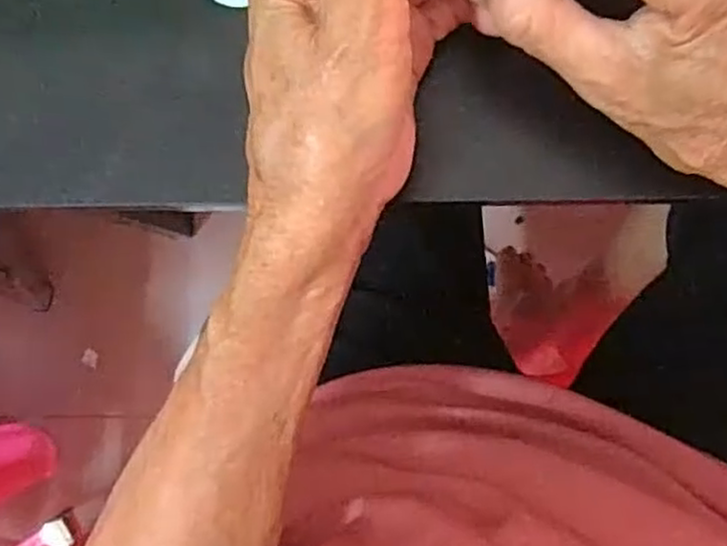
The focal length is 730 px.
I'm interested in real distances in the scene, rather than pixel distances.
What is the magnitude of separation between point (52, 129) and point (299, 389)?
554 mm

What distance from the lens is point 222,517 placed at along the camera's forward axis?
0.27 meters

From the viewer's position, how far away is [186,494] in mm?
264

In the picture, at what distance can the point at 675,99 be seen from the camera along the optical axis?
0.20 meters

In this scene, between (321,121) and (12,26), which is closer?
(321,121)

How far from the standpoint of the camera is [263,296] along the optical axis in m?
0.23

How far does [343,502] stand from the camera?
0.34 metres

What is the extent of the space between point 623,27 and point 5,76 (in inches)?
24.25

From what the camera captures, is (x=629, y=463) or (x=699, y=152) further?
(x=629, y=463)

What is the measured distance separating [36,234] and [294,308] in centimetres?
89.9

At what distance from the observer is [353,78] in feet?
0.66

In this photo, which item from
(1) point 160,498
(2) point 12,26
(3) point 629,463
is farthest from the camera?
(2) point 12,26

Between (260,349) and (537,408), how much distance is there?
22.5 cm

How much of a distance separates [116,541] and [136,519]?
14 mm

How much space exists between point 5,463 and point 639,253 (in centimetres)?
86.1

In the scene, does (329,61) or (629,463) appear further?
(629,463)

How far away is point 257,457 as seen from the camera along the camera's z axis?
0.27 metres

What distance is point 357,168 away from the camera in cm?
21.2

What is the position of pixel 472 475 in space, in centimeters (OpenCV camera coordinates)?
(5.3, 9.5, 35.9)

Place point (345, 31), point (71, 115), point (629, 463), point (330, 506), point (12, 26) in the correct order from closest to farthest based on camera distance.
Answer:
point (345, 31) → point (330, 506) → point (629, 463) → point (12, 26) → point (71, 115)

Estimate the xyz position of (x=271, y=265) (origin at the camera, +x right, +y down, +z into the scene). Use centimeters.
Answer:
(-2.7, -0.3, 22.5)

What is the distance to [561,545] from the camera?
307mm

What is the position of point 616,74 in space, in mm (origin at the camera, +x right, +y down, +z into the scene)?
(75, -59, 208)
